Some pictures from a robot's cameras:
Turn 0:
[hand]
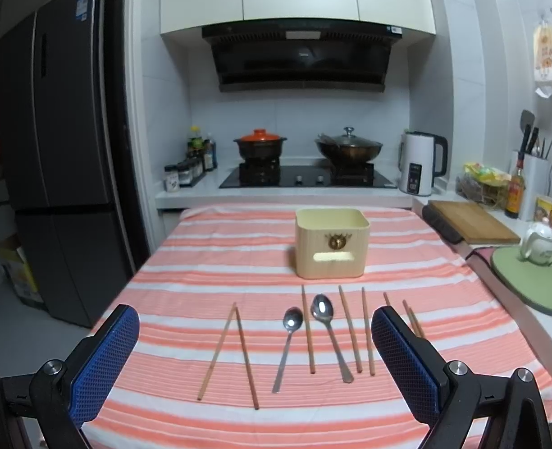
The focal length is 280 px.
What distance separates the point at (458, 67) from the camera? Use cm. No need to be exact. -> 85 cm
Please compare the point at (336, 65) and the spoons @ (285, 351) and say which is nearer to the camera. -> The spoons @ (285, 351)
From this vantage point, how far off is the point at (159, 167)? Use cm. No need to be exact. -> 108 cm
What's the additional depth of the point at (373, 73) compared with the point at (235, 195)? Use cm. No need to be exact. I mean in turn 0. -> 17 cm
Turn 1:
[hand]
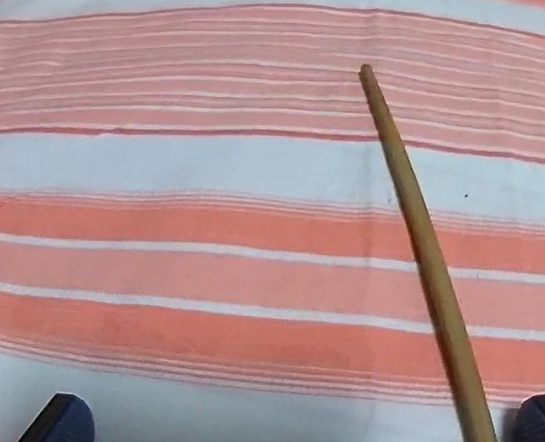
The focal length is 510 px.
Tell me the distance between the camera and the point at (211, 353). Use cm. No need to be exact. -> 12 cm
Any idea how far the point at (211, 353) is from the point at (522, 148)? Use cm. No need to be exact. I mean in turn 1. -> 12 cm
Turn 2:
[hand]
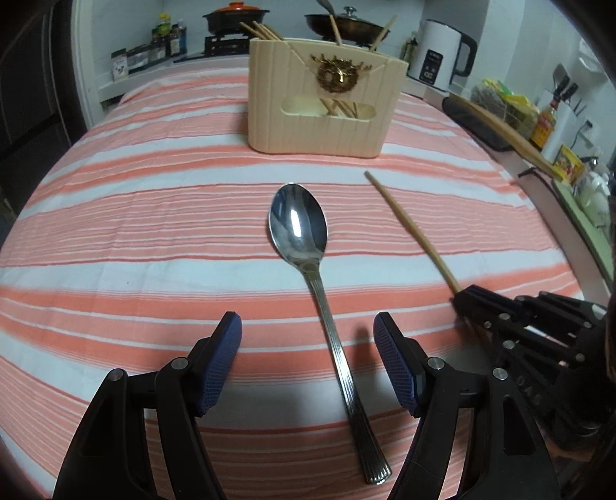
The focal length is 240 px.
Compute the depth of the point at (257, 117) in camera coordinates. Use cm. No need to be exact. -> 21 cm
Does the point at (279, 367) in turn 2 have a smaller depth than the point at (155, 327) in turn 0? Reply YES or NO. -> YES
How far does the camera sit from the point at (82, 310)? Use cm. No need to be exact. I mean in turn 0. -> 126 cm
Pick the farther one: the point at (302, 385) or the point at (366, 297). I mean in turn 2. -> The point at (366, 297)
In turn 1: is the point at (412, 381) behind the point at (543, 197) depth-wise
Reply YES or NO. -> NO
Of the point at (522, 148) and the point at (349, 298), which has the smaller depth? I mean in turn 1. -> The point at (349, 298)
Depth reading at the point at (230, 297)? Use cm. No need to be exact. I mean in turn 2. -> 14 cm
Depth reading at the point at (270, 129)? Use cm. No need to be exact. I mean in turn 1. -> 16 cm
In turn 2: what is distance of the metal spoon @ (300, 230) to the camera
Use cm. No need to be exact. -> 16 cm
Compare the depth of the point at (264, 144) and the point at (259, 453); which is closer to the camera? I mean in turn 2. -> The point at (259, 453)
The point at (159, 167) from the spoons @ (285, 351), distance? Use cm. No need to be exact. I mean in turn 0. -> 95 cm
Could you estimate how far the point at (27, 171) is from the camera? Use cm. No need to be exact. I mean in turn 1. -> 16 cm
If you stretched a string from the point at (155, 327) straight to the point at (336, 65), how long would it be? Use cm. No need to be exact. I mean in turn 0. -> 133 cm
